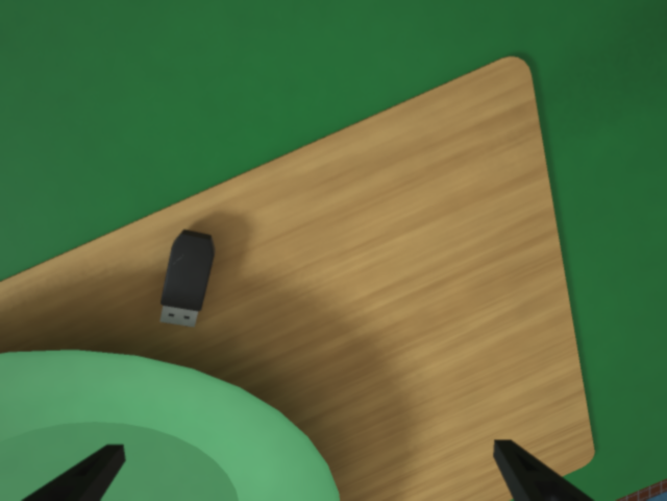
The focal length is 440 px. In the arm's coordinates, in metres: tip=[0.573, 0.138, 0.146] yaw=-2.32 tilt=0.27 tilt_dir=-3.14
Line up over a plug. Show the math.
Plug: pixel (187, 278)
Spot straight below the gripper: (284, 303)
Gap right in the picture ≈ -0.038 m
Gap up in the picture ≈ 0.022 m
Picture right, in the arm's axes = (cos(yaw), sin(yaw)) = (cos(-2.32), sin(-2.32)) = (-0.681, -0.732)
Picture up, in the arm's axes = (-sin(yaw), cos(yaw)) = (0.732, -0.681)
Move = gap right * picture right + gap up * picture up = -0.038 * (-0.681, -0.732) + 0.022 * (0.732, -0.681) = (0.042, 0.013) m
Target = tip + move = (0.573, 0.138) + (0.042, 0.013) = (0.615, 0.151) m
Distance to move = sqrt(0.042^2 + 0.013^2) = 0.044 m
Lined up before moving (within 0.02 m)? 0.044 >= 0.02, so no
